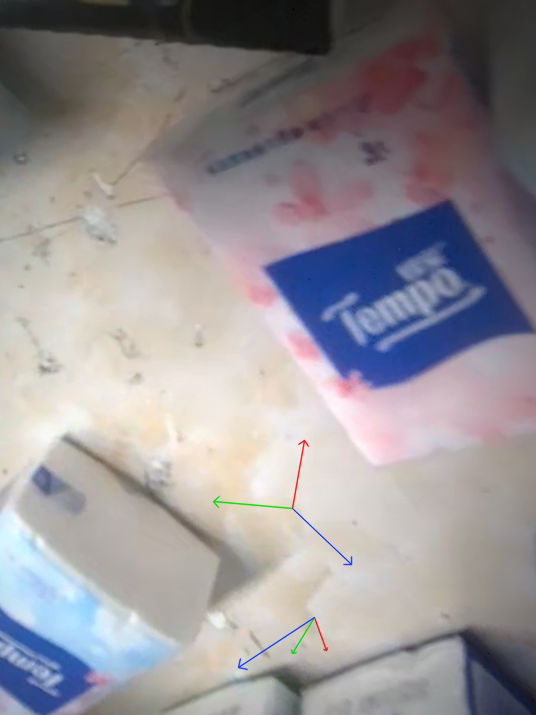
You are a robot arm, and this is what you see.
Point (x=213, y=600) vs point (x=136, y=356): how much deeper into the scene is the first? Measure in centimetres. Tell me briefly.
It's 5.7 cm deeper.

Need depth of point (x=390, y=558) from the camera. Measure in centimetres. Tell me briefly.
Estimated at 22.2 cm.

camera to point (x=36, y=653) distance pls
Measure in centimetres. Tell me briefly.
Point (x=36, y=653) sits about 22.1 cm away.

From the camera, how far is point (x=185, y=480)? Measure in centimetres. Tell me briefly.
I'd say 21.9 cm.

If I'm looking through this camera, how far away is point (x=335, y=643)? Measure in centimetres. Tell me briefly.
Point (x=335, y=643) sits about 25.1 cm away.

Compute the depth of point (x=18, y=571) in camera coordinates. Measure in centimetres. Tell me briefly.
It's 20.6 cm away.

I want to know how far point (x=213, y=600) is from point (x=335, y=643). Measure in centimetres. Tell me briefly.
Close to 3.3 cm.

